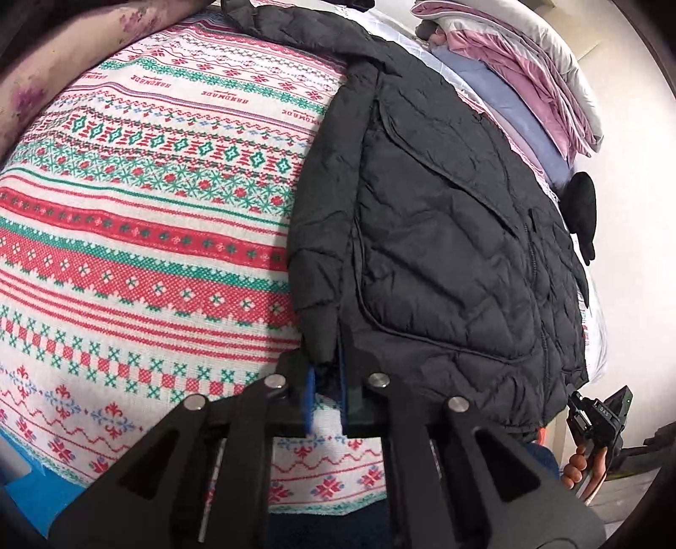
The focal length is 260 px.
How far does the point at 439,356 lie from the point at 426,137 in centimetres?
21.5

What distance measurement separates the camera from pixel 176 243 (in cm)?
11.9

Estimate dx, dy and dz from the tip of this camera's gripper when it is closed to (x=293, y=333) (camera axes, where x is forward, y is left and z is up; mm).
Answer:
(3, 18, 1)

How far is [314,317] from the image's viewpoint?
0.358 feet

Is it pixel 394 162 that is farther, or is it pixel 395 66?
pixel 395 66

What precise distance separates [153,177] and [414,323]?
0.585 ft

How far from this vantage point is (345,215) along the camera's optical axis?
0.147m

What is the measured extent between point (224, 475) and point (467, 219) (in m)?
0.225

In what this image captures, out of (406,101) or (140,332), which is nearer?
(140,332)

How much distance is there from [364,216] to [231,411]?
13.3 cm

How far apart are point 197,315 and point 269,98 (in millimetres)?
183

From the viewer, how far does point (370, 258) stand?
153mm

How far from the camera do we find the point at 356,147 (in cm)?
17.5

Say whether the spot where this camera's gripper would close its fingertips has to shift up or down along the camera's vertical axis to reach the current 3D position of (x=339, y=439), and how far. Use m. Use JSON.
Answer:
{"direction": "down", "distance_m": 0.062}

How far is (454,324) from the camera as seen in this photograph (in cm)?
15.6

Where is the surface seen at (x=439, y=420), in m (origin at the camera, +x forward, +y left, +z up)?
(0.066, -0.035, -0.047)

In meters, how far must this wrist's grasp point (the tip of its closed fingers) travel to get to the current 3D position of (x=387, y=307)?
0.038

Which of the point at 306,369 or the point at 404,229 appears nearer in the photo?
the point at 306,369

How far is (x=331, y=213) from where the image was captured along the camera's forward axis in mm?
142

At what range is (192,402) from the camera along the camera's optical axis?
0.220ft

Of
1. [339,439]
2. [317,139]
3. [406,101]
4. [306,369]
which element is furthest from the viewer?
[406,101]

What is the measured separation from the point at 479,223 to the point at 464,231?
2.4 cm

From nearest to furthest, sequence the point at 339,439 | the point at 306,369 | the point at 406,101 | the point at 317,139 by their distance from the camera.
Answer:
the point at 306,369
the point at 339,439
the point at 317,139
the point at 406,101

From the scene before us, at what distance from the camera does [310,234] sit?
132 mm

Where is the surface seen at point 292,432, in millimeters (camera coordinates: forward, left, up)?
(69, 11, -50)

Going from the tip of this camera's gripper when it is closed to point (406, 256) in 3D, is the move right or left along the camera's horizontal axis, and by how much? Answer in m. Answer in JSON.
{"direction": "right", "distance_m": 0.049}

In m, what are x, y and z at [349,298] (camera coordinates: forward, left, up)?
(0.140, -0.011, -0.015)
